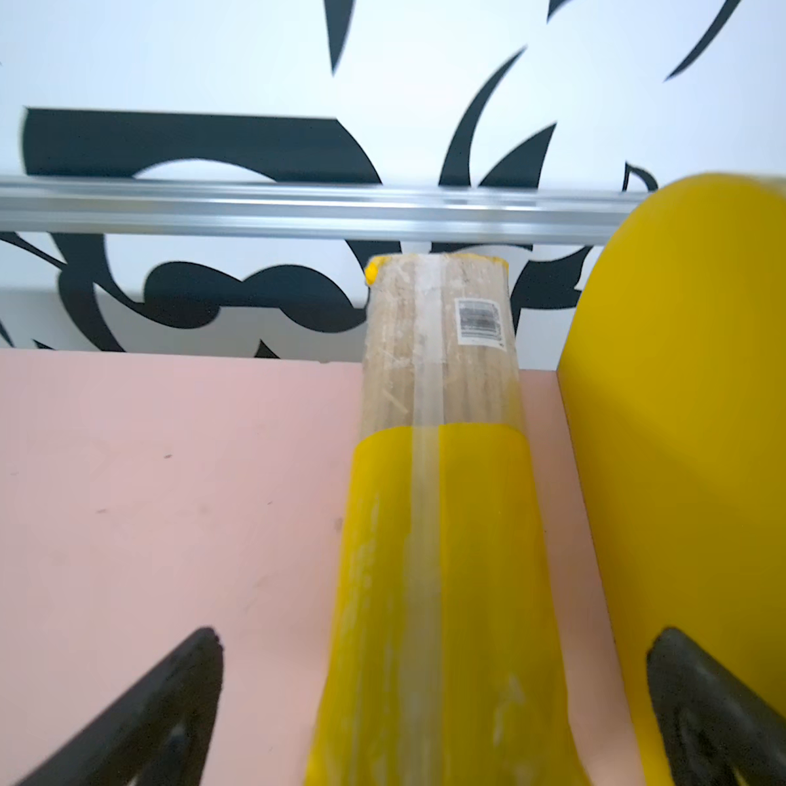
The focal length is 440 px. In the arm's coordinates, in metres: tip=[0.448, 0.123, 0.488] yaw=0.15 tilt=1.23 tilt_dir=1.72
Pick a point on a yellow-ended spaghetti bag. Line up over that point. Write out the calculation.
Yellow-ended spaghetti bag: at (437, 476)
Where the gripper would land: (435, 689)
Error right in the image ≈ 0.001 m
Error up in the image ≈ 0.064 m
Image right, in the arm's axes = (cos(yaw), sin(yaw)) = (cos(0.15), sin(0.15)) = (0.989, 0.149)
Image up, in the arm's axes = (-sin(yaw), cos(yaw)) = (-0.149, 0.989)
Move = error right × image right + error up × image up = 0.001 × (0.989, 0.149) + 0.064 × (-0.149, 0.989) = (-0.009, 0.063) m
Goal = tip + move = (0.448, 0.123) + (-0.009, 0.063) = (0.439, 0.186) m
Length of the move = √((-0.009)² + 0.063²) = 0.064 m
Lined up before the move (within 0.02 m)? 0.064 ≥ 0.02, so no
